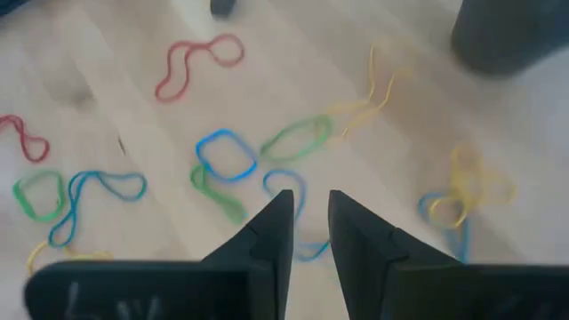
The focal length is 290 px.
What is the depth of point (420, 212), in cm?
26.3
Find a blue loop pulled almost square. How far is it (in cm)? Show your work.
Location: (214, 136)
Edges: (209, 173), (242, 139)
Size in the image = sqrt((242 - 209)**2 + (173 - 139)**2) = 47 px
Physical size ~ 4.9 cm
Depth = focal length * physical size / size in the image = 290 * 4.9 / 47 = 30.2 cm
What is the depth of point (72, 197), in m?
0.31
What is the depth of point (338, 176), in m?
0.28
